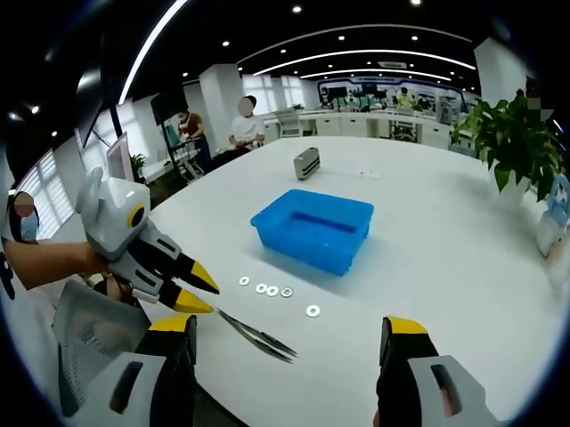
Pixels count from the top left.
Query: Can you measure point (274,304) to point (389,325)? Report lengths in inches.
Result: The distance from point (274,304) to point (389,325) is 6 in.
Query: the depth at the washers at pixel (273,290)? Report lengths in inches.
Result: Measured from the camera, the washers at pixel (273,290) is 10 in away.
